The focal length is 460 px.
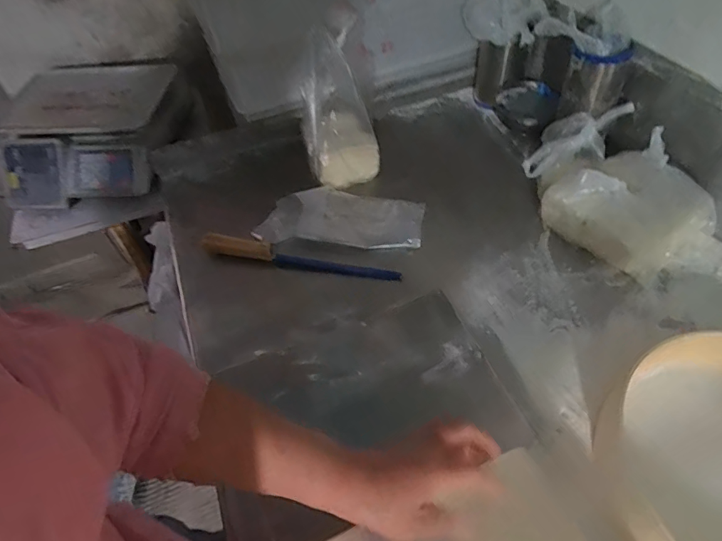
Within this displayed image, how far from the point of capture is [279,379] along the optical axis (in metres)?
0.597

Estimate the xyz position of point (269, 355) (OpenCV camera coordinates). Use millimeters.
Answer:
(-126, 117, 636)

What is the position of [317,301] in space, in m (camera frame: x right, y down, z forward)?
(-0.064, 0.046, 0.682)

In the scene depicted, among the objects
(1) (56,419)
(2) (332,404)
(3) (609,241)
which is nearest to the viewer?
(1) (56,419)

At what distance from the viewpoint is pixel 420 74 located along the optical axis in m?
0.988

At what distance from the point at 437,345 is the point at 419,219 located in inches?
9.76

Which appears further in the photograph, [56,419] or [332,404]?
[332,404]

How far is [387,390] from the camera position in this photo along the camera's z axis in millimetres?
592

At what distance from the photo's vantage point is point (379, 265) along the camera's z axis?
0.715 meters

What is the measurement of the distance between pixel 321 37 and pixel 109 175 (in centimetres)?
48.4

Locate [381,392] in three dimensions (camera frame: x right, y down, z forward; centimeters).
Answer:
(2.7, 15.6, 59.2)

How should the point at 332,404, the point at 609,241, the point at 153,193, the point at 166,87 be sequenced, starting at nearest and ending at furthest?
1. the point at 332,404
2. the point at 609,241
3. the point at 153,193
4. the point at 166,87

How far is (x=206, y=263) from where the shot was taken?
2.472 feet

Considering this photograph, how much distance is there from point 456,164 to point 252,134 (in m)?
0.411

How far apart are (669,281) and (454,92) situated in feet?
1.946

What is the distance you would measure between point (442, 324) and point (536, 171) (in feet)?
1.084

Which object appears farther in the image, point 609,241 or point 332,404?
point 609,241

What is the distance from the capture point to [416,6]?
0.898 m

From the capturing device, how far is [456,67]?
996 millimetres

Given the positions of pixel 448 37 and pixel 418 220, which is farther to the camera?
pixel 448 37

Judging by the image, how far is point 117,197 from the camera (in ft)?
2.882

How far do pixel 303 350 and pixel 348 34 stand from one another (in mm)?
526

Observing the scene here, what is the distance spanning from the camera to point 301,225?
0.751 metres
